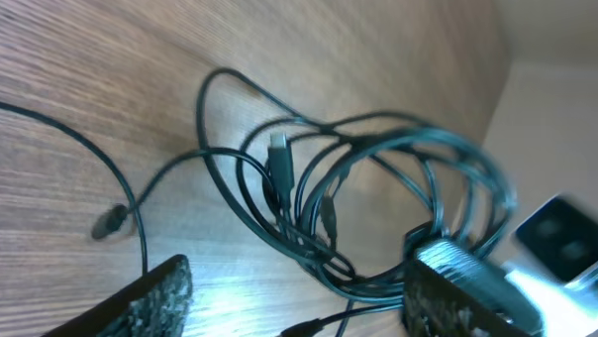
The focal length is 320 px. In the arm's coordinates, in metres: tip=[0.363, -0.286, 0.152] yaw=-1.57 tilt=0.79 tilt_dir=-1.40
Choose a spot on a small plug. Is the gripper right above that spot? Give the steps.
Small plug: at (107, 226)
Where the gripper would land: (120, 151)
Error right in the image ≈ -0.016 m
Error up in the image ≈ -0.049 m
Image right, in the arm's axes = (cos(yaw), sin(yaw)) = (cos(-1.57), sin(-1.57)) = (0.001, -1.000)
Image up, in the arm's axes = (-sin(yaw), cos(yaw)) = (1.000, 0.001)
Move = error right × image right + error up × image up = -0.016 × (0.001, -1.000) + (-0.049) × (1.000, 0.001) = (-0.049, 0.016) m
Goal = tip + move = (0.363, -0.286) + (-0.049, 0.016) = (0.314, -0.270) m
Length of the move = √((-0.049)² + 0.016²) = 0.052 m
Lined up (within 0.02 m)? 0.052 ≥ 0.02, so no
